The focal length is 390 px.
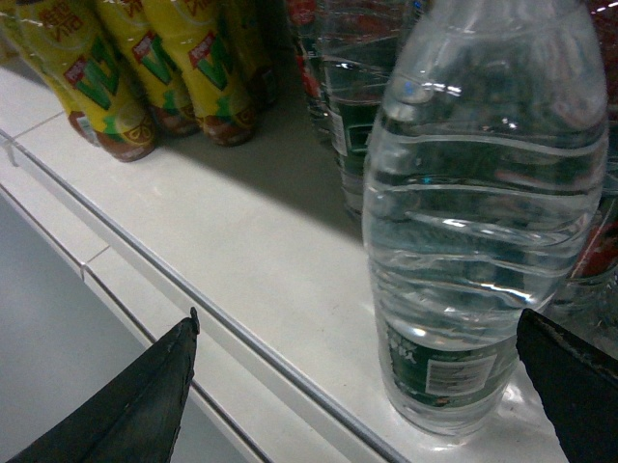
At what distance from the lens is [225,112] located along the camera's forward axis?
0.402 metres

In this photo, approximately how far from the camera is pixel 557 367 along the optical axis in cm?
8.4

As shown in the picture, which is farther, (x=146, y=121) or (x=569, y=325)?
(x=146, y=121)

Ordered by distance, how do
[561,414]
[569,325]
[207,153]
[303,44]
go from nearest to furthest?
[561,414], [569,325], [303,44], [207,153]

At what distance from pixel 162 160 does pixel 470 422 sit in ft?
1.333

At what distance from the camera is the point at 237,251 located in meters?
0.329

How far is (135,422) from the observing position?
0.232 feet

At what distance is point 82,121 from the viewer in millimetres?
456

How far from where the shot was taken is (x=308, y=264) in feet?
0.999

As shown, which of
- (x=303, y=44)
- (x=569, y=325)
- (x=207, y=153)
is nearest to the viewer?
(x=569, y=325)

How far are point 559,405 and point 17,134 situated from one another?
702 mm

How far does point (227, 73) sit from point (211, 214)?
142 mm

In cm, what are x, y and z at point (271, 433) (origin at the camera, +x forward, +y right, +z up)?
(24.4, -2.9, -12.4)

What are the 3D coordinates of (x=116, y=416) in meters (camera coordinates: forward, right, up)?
(0.066, -0.035, -0.031)

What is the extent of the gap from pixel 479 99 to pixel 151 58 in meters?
0.409

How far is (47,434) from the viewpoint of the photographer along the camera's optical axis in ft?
0.203

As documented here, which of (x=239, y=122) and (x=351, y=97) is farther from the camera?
(x=239, y=122)

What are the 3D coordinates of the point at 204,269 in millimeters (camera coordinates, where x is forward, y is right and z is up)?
(321, -94, -25)

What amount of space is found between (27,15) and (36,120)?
29.2 centimetres

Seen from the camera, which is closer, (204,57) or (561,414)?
(561,414)

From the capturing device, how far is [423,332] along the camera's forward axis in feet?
0.394

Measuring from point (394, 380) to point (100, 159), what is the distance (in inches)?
18.04

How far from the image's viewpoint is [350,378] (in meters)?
0.236
